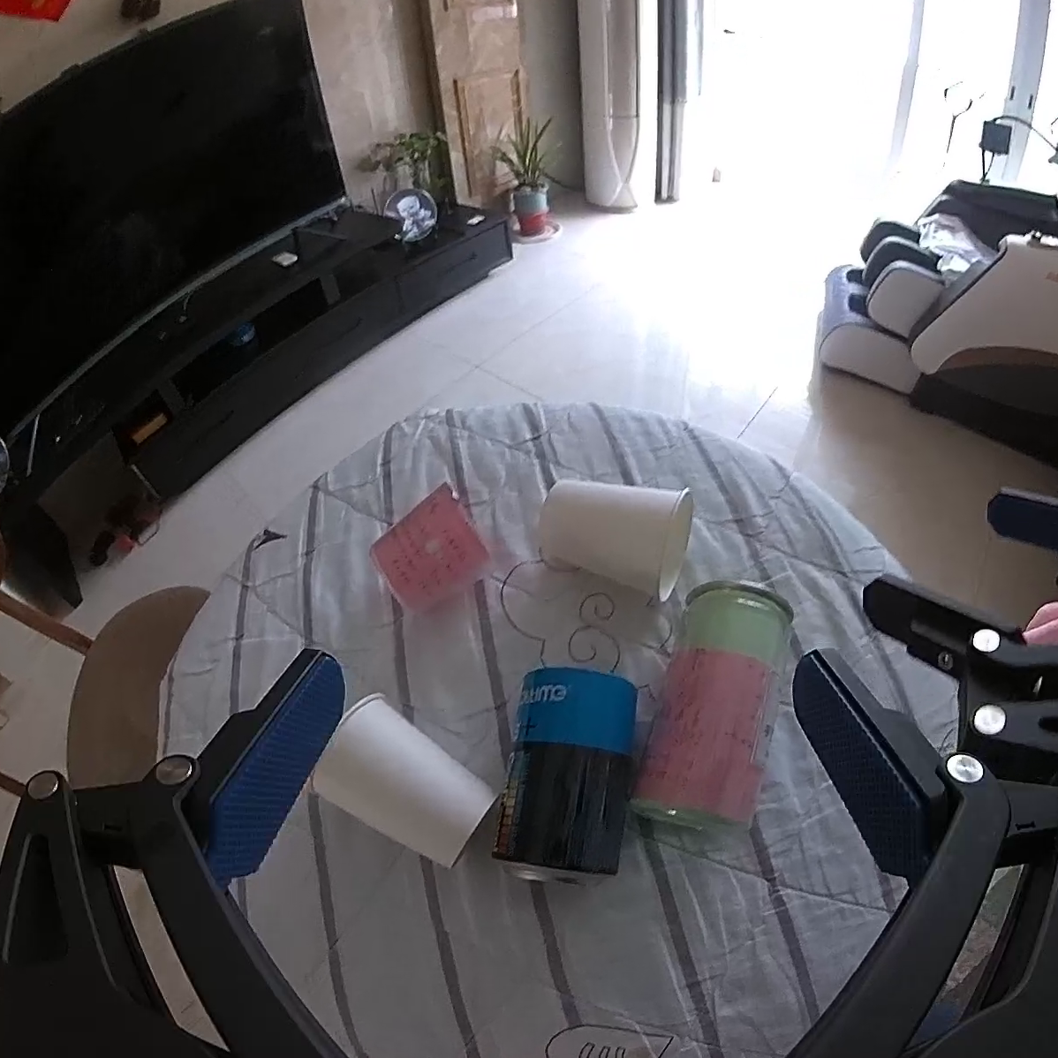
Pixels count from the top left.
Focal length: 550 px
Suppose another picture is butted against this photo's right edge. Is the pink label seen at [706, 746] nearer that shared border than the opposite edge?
yes
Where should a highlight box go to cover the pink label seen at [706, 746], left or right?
right
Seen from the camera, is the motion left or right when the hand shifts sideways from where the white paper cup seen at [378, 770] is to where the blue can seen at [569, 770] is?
right
